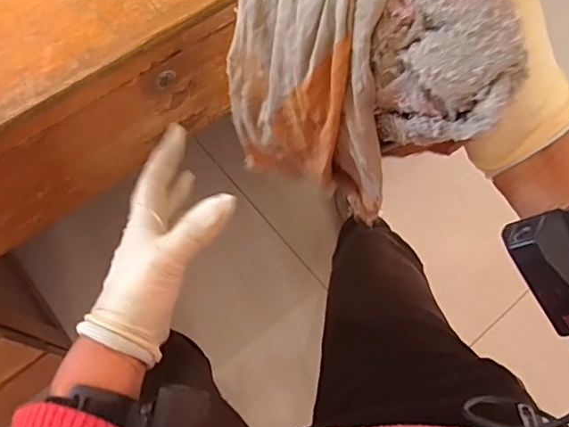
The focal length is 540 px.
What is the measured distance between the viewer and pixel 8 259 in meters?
0.936

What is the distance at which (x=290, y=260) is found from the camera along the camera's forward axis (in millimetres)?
1220

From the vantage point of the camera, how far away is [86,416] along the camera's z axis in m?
0.311

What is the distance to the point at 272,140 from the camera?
1.084 ft

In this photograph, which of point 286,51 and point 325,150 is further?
point 325,150

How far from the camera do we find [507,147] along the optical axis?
0.996ft

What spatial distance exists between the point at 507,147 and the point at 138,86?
12.18 inches

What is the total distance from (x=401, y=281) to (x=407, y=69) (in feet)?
1.432

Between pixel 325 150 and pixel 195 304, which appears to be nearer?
pixel 325 150

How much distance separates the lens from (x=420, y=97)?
0.262m

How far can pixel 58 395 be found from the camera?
32.7 centimetres

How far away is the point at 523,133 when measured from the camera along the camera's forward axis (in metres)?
0.295

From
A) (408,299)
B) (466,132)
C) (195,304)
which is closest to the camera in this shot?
(466,132)

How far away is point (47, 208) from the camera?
1.697 feet

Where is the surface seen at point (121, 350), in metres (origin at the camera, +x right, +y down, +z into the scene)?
(-0.103, 0.087, 0.345)

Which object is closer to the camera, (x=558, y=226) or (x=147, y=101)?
(x=558, y=226)

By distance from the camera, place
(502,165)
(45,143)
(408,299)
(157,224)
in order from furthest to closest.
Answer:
(408,299), (45,143), (157,224), (502,165)

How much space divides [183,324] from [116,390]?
79.0 cm

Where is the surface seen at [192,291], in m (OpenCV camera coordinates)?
(-0.203, 0.174, 1.197)

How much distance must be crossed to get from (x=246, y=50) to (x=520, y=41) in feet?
0.452

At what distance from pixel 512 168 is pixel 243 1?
17.8 centimetres

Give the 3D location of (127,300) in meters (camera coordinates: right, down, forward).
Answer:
(-0.100, 0.056, 0.347)

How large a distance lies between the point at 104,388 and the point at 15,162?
8.25 inches
